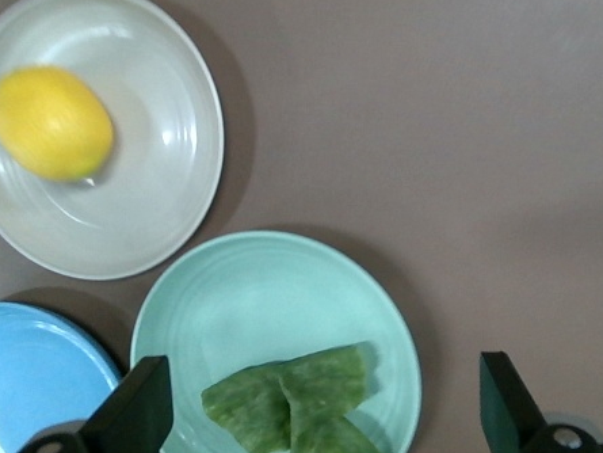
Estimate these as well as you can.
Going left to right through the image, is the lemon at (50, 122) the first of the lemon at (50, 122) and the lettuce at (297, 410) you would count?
yes
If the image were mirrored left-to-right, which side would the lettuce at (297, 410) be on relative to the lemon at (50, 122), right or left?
left
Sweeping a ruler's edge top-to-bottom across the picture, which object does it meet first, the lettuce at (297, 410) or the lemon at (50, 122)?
the lemon
